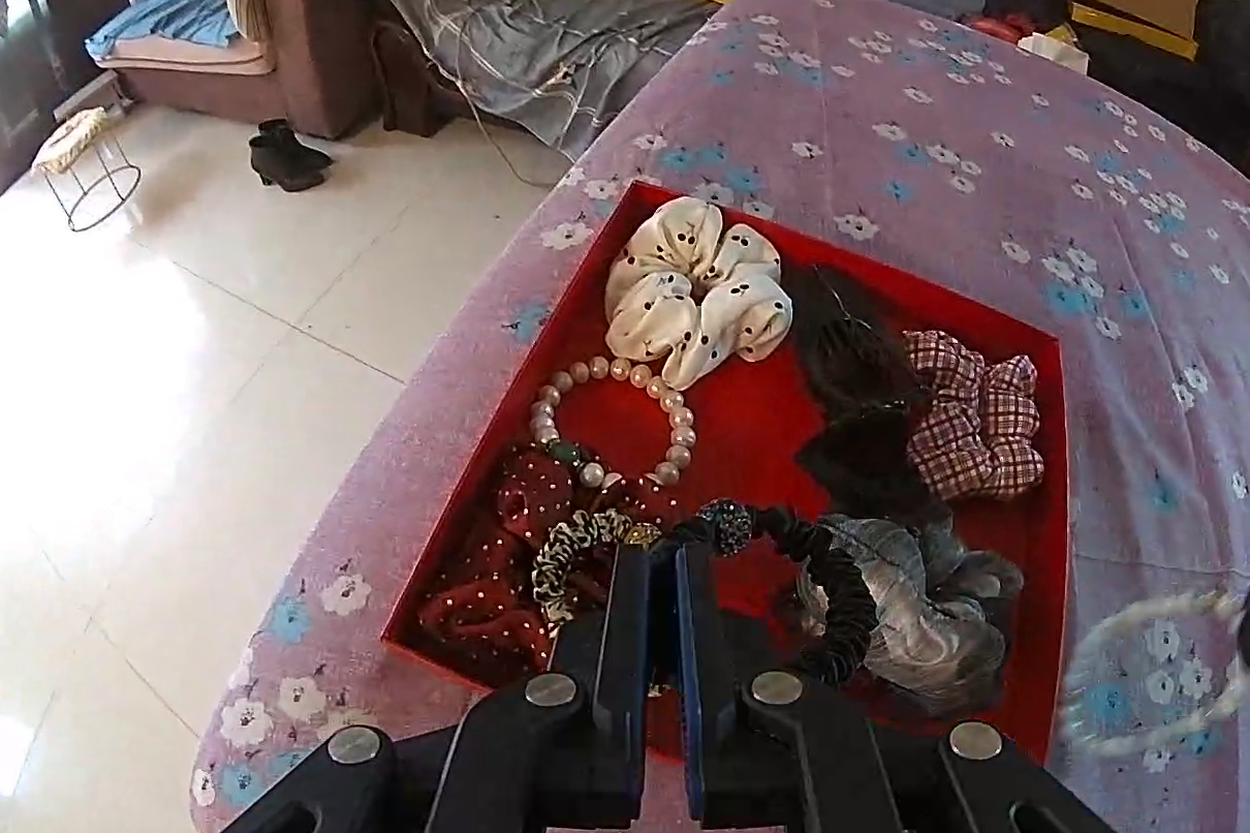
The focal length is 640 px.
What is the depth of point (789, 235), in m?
0.292
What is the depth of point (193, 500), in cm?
99.3
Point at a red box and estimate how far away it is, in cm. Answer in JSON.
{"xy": [746, 456], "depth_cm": 26.2}
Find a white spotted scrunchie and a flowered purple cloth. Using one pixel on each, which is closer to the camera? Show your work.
White spotted scrunchie: pixel (694, 278), depth ≈ 28.8 cm
Flowered purple cloth: pixel (969, 162), depth ≈ 42.1 cm
Comparison: 28.8 < 42.1
Answer: white spotted scrunchie
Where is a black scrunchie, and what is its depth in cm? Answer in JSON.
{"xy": [728, 526], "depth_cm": 14.1}
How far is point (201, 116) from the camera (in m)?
1.724
